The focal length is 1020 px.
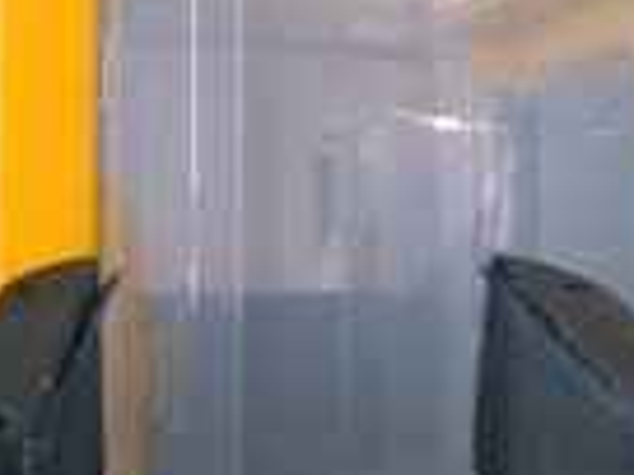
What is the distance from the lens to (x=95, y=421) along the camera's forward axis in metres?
0.085

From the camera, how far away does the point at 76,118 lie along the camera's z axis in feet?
0.361

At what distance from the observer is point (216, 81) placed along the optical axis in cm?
11.7

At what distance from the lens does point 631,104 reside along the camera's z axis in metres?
0.145

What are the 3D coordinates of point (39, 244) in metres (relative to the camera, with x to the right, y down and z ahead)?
(-0.030, 0.001, 0.108)

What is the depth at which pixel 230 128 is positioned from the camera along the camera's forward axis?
11.7 centimetres

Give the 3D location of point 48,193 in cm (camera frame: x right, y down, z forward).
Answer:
(-2.9, -0.5, 10.9)

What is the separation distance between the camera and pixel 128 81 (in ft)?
0.373

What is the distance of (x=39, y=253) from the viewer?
108mm

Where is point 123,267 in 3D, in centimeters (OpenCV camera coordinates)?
(-2.2, 0.3, 11.2)

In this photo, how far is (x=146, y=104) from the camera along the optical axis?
11.4 cm

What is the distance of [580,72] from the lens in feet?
0.472
